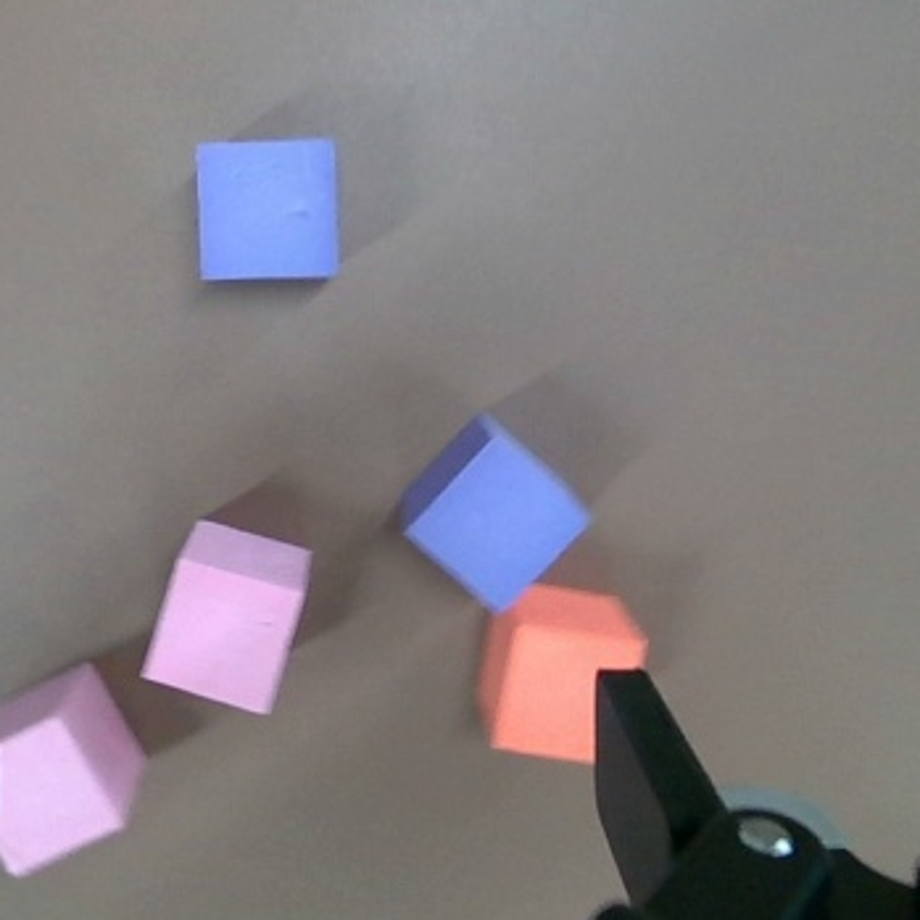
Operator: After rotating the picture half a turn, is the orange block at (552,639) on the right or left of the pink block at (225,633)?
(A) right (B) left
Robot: B
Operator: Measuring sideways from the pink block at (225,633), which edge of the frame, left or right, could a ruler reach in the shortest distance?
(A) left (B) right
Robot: A
